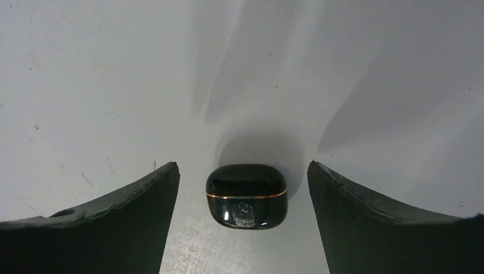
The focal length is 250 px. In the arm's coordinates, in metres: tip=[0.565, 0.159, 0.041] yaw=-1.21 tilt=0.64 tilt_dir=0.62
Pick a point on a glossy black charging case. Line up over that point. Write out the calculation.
Glossy black charging case: pixel (246, 186)
Spot straight below the gripper: (246, 159)
Offset right in the image ≈ 0.003 m
Offset up in the image ≈ -0.013 m
Image right, in the arm's axes = (cos(yaw), sin(yaw)) = (cos(-1.21), sin(-1.21)) = (0.353, -0.936)
Image up, in the arm's axes = (-sin(yaw), cos(yaw)) = (0.936, 0.353)
Move = offset right × image right + offset up × image up = 0.003 × (0.353, -0.936) + (-0.013) × (0.936, 0.353) = (-0.011, -0.007) m
New position = tip + move = (0.565, 0.159) + (-0.011, -0.007) = (0.554, 0.152) m
Distance to move = √((-0.011)² + (-0.007)²) = 0.013 m
Lined up already (within 0.02 m)? 0.013 < 0.02, so yes
